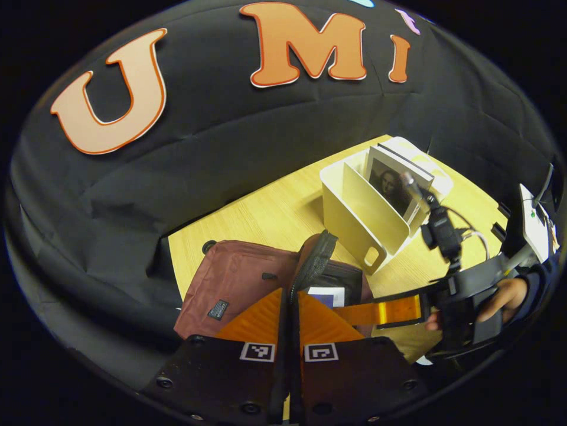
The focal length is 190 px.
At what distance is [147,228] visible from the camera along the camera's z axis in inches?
19.89

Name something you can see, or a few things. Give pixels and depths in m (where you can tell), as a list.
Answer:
- maroon schoolbag (238,284): 0.348 m
- cream bookshelf (374,219): 0.440 m
- portrait-cover book (395,186): 0.369 m
- stand (531,222)

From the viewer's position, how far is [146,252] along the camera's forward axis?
1.575ft

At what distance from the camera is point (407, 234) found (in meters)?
0.355

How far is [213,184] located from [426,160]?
65.4 cm

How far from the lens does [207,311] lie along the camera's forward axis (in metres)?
0.300

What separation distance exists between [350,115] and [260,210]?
19.58 inches

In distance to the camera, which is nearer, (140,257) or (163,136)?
(163,136)

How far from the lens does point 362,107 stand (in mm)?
545

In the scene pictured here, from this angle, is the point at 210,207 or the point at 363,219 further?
the point at 210,207

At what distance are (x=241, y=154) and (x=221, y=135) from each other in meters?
0.094

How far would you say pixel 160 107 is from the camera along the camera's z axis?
257 millimetres

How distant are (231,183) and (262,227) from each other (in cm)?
18.1

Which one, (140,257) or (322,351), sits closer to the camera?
(322,351)

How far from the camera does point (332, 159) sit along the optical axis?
715 millimetres

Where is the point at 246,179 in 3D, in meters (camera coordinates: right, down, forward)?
(-0.116, -0.120, 0.579)

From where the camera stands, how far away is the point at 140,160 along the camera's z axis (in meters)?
0.333

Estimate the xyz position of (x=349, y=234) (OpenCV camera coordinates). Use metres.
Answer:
(0.157, 0.057, 0.423)
